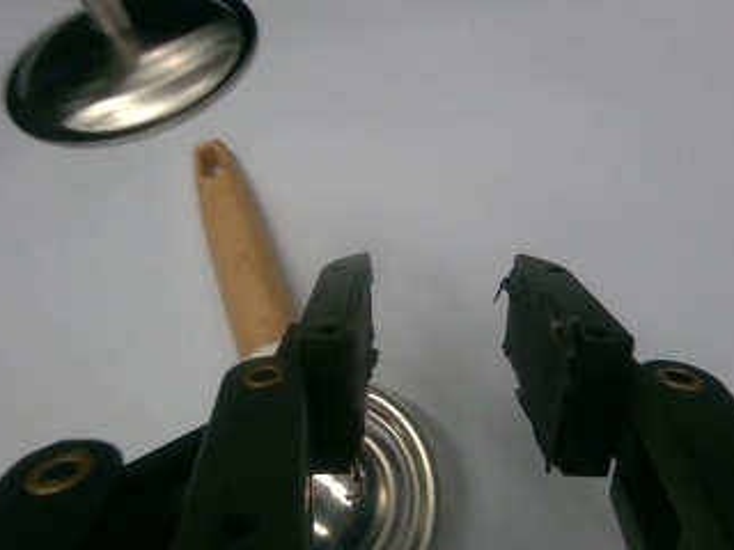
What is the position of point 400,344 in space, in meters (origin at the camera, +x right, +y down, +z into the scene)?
(0.013, 0.026, 0.183)

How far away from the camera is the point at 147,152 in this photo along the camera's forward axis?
0.255 meters

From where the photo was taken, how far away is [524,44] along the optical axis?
0.264 metres

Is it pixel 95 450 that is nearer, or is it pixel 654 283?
pixel 95 450

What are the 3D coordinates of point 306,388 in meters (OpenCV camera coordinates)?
(-0.009, 0.018, 0.078)

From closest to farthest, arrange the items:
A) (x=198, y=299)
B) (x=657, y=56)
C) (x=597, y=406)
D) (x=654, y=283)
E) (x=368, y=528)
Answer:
1. (x=597, y=406)
2. (x=368, y=528)
3. (x=654, y=283)
4. (x=198, y=299)
5. (x=657, y=56)

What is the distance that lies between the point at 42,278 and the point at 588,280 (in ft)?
0.745

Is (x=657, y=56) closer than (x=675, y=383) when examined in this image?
No

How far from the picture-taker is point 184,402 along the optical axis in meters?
0.183

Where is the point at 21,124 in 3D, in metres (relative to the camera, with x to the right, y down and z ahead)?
(-0.185, -0.081, 0.275)

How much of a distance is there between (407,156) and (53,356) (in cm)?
16.9

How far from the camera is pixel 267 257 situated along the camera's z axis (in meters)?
0.191

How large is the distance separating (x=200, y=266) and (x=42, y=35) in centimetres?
22.2

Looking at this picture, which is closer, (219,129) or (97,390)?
(97,390)

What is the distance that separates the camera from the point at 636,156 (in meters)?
0.215

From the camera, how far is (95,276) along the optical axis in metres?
0.218

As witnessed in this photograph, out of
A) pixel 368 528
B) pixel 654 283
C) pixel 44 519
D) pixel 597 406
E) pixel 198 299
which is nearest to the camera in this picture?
pixel 44 519

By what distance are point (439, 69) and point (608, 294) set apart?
0.489ft

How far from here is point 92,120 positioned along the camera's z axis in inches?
10.52

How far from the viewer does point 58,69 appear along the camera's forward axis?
29.5 cm

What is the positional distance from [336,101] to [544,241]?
13.0cm

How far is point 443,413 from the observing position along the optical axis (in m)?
0.168

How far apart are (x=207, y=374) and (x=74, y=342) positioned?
0.059 m
